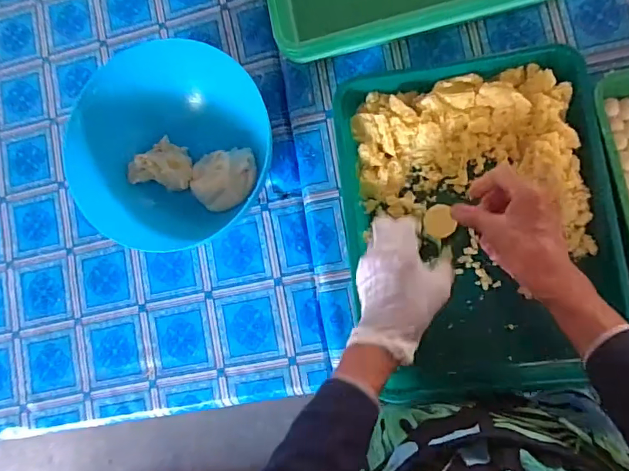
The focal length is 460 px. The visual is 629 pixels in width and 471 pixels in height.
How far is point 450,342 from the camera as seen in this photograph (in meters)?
0.508

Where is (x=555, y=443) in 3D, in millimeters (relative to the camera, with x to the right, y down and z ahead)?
(189, 164, 363)

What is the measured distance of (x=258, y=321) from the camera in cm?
58.8

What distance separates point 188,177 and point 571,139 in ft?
1.469

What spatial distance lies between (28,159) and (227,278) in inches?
13.47

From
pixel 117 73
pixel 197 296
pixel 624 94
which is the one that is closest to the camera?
pixel 624 94

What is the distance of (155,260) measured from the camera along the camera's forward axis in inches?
24.50

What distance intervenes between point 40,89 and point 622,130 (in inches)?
30.03

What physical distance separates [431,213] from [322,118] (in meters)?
0.177

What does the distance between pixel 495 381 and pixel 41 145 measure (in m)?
0.673

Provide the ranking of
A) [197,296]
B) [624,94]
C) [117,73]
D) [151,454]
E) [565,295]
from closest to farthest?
[565,295] < [624,94] < [117,73] < [197,296] < [151,454]

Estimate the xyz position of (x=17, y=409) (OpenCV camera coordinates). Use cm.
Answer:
(-40.0, 23.4, 62.1)

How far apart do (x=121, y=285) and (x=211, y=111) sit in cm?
26.5

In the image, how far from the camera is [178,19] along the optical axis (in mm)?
650

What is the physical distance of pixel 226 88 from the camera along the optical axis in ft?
1.745

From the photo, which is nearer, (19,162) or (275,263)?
(275,263)

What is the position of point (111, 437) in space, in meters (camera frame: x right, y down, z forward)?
(-0.557, 0.556, 1.270)

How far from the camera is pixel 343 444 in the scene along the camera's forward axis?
0.389 metres

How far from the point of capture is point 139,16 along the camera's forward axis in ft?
2.157

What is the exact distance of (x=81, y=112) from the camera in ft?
1.795

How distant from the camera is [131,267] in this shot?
627 mm

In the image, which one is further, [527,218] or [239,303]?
[239,303]

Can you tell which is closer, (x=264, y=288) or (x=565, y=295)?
(x=565, y=295)
